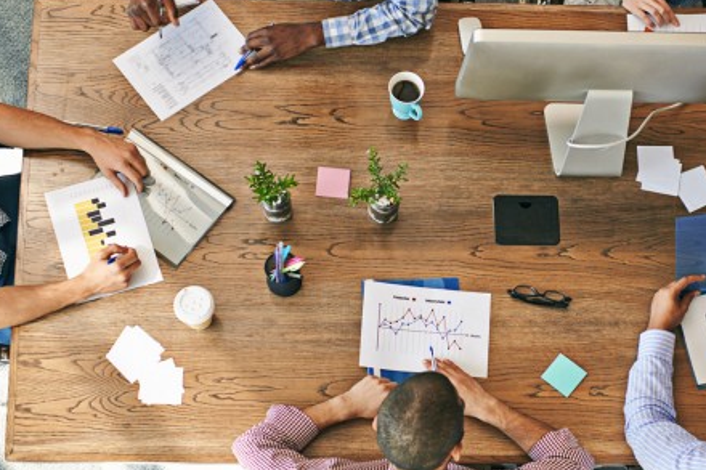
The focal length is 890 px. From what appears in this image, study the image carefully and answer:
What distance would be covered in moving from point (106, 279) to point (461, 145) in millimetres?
853

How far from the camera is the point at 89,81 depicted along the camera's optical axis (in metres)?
2.19

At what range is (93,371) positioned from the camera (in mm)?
1967

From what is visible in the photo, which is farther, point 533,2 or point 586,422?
point 533,2

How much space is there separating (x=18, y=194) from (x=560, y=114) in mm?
1445

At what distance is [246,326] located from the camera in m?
1.98

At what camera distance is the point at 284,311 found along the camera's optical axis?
1.99m

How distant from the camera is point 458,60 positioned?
2194mm

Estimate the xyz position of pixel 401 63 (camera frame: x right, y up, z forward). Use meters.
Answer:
(0.12, 0.42, 2.19)

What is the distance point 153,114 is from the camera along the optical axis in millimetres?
2158

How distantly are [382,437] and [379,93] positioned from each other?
88 centimetres

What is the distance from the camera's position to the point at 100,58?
2.21 meters

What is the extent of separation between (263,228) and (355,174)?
0.81 feet

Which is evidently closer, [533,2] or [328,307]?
[328,307]

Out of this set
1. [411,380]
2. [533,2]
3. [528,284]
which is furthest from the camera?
[533,2]

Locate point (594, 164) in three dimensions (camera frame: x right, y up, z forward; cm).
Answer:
(56, 17, 202)

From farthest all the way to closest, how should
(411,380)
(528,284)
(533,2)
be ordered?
(533,2)
(528,284)
(411,380)

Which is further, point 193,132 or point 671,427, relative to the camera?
point 193,132

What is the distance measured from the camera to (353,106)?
215 centimetres

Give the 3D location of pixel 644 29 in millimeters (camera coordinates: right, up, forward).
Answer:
(741, 524, 2195)

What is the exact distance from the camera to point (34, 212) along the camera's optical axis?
2.10 m

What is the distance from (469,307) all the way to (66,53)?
1.14 m

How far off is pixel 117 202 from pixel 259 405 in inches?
22.4
